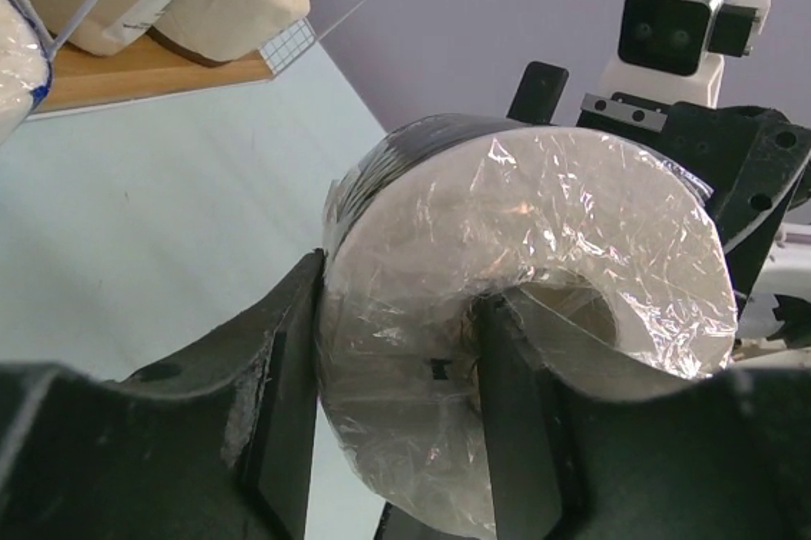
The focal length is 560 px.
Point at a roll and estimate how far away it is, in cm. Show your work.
Pixel: (546, 225)
Edge pixels: (328, 418), (672, 165)
Size in the image = sqrt((672 - 328)^2 + (418 - 165)^2) = 427 px
Actual size ≈ 9.4 cm
Distance from the camera = focal length * actual size / size in the image = 560 * 9.4 / 427 = 12.3 cm
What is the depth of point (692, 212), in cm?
12.4
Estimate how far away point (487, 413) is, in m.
0.119
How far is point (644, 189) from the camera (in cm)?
12.2
